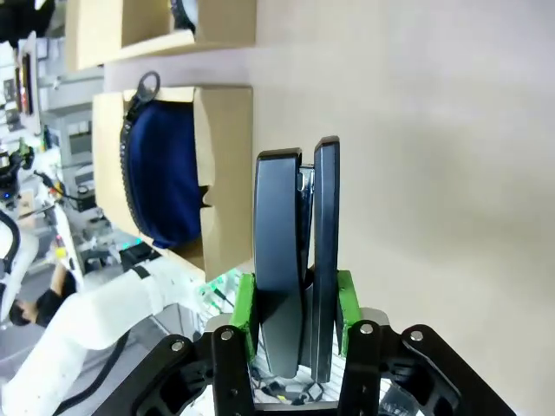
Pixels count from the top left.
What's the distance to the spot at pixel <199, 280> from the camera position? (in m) Estimated at 0.710 metres.
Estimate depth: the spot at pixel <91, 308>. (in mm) The depth is 527 millimetres.
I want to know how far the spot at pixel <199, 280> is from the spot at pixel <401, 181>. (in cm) Looks like 55.6 centimetres.
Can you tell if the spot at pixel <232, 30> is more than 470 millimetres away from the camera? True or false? False
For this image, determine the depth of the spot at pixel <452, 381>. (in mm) It's about 78 millimetres away.
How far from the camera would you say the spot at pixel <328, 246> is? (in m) Roughly 0.131 metres from the viewpoint.
